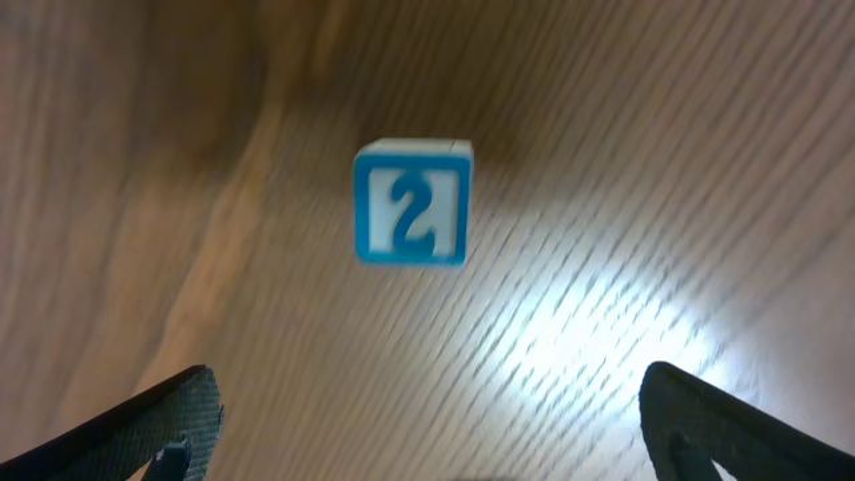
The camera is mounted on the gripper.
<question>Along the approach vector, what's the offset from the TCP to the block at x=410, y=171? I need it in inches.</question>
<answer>1.4</answer>
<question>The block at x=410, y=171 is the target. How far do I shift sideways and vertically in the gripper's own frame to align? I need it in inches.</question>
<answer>0.1 to the left and 1.6 up</answer>
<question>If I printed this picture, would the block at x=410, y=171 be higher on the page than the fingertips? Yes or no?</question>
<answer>yes</answer>
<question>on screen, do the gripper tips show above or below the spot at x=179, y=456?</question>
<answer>above</answer>
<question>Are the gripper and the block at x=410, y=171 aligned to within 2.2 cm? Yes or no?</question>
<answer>no</answer>
